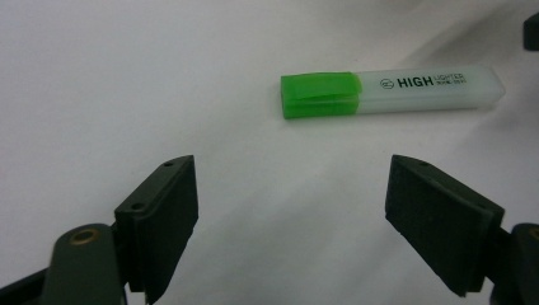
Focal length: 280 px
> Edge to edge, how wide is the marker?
Approx. 2.4cm.
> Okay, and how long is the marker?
Approx. 12.6cm.
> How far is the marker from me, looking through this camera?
Approx. 15.1cm.
